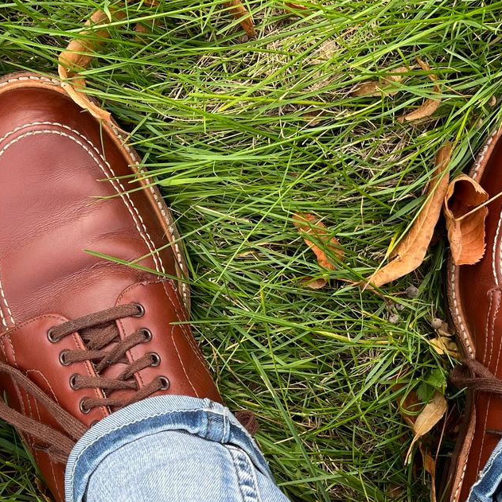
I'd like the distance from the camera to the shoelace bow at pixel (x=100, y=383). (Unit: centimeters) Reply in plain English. Approximately 50.7 centimeters.
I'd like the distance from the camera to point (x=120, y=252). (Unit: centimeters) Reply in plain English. Approximately 52.5 centimeters.
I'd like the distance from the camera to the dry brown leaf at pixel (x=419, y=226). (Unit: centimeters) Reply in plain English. Approximately 51.9 centimeters.
